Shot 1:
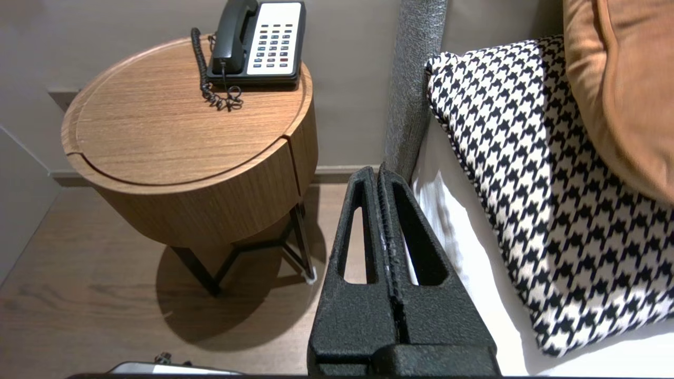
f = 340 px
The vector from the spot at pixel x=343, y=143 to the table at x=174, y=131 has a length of 0.544 m.
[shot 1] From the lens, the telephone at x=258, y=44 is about 0.585 m away.
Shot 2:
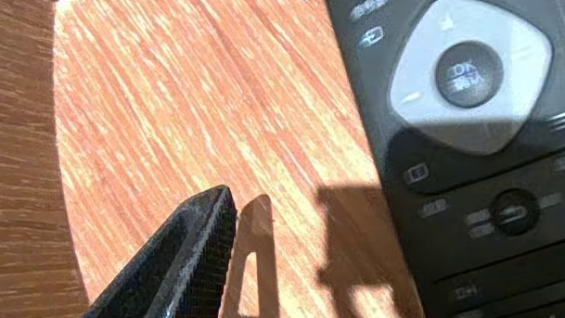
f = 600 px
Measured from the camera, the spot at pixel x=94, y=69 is 0.180 m away.
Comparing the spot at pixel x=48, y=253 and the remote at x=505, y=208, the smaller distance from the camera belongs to the remote at x=505, y=208.
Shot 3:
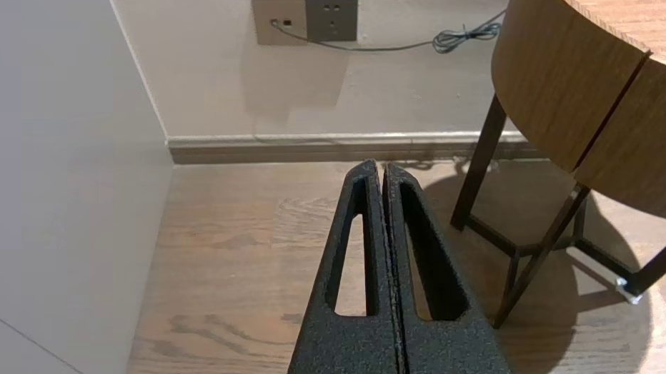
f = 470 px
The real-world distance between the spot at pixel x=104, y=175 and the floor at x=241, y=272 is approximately 0.286 m.
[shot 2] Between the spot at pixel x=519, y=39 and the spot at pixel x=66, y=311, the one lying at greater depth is the spot at pixel x=66, y=311.
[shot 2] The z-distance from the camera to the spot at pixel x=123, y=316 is 0.088 m.
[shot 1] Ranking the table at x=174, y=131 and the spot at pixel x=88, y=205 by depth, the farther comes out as the spot at pixel x=88, y=205.
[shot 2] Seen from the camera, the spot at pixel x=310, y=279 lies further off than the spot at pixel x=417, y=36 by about 0.030 m.
